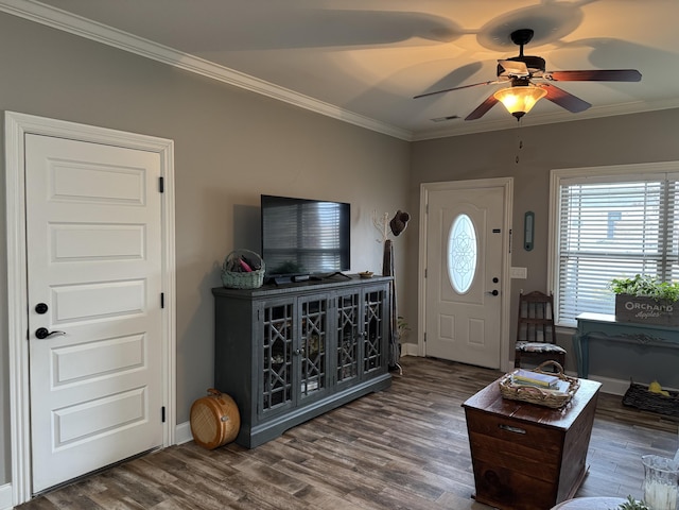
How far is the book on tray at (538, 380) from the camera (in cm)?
278.9
